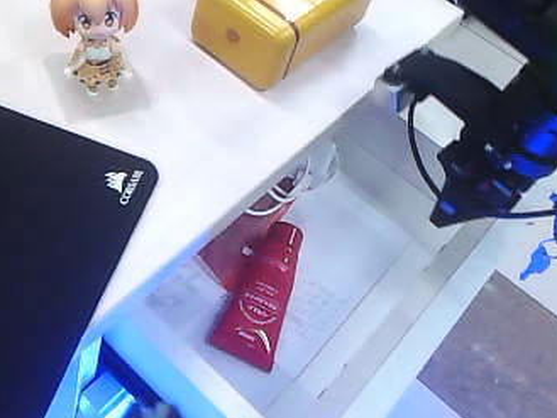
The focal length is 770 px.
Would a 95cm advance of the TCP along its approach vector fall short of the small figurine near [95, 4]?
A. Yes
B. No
B

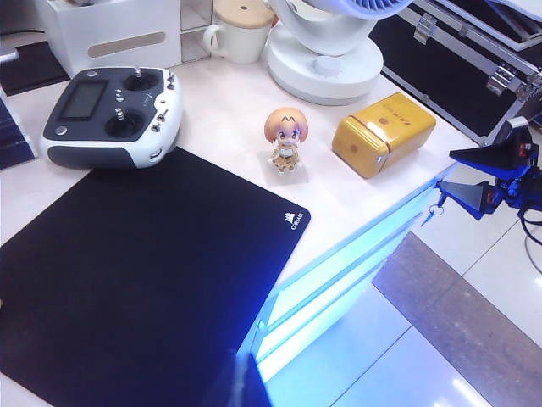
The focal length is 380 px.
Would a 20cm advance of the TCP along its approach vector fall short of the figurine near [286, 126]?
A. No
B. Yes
B

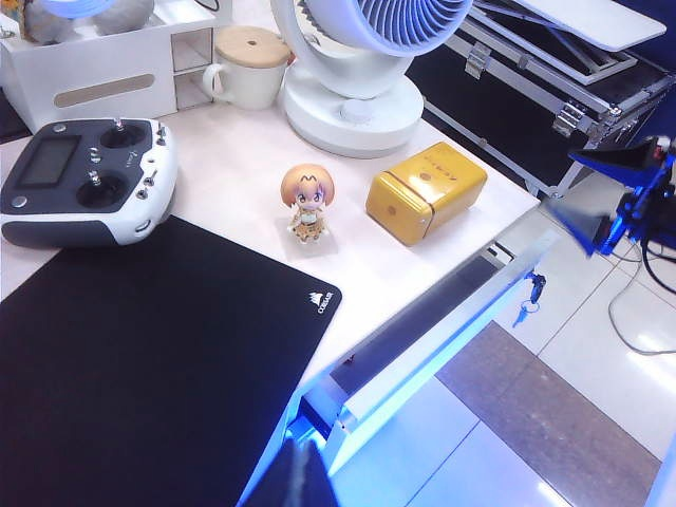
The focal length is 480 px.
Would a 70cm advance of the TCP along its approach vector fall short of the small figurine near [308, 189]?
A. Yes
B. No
B

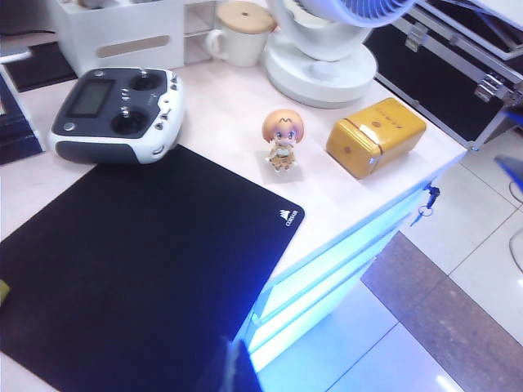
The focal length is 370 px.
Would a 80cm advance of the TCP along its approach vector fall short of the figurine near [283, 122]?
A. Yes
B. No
B

